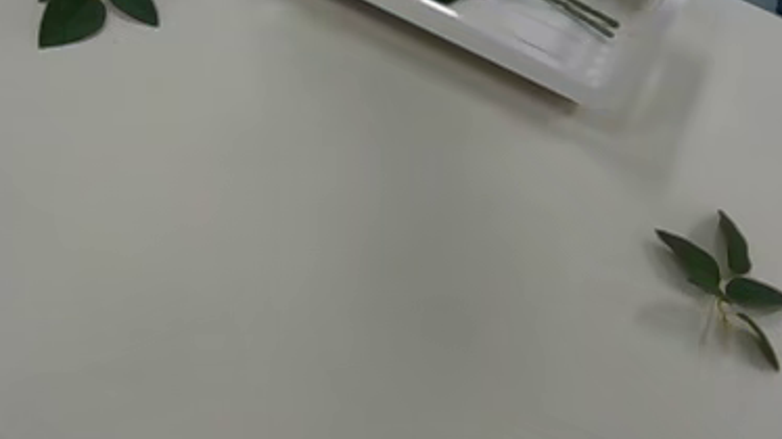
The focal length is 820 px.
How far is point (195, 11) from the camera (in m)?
0.688
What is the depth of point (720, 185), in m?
0.684
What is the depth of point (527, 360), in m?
0.516
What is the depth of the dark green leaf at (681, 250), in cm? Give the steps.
Real span ≈ 6.0 cm
Edges: (661, 230), (720, 289)
Span in the image = sqrt((720 - 661)^2 + (289 - 230)^2) = 83 px
Distance from the camera = focal length * real span / span in the image = 820 * 6.0 / 83 = 59.3 cm
